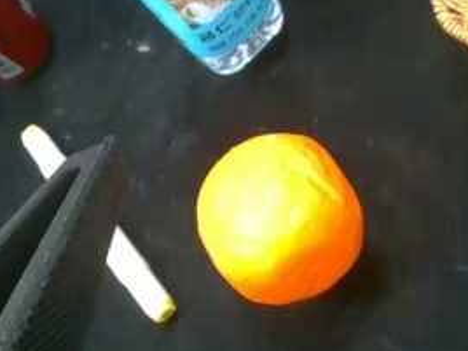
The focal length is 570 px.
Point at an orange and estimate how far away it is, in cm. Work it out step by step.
Location: (280, 217)
Endpoints: (237, 146), (322, 294)
Span in the image = √((322 − 237)² + (294 − 146)²) = 171 px
Real span ≈ 7.4 cm
Distance from the camera = focal length × real span / span in the image = 570 × 7.4 / 171 = 24.7 cm
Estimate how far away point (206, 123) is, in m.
0.328
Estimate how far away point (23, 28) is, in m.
0.355
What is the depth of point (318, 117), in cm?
30.8
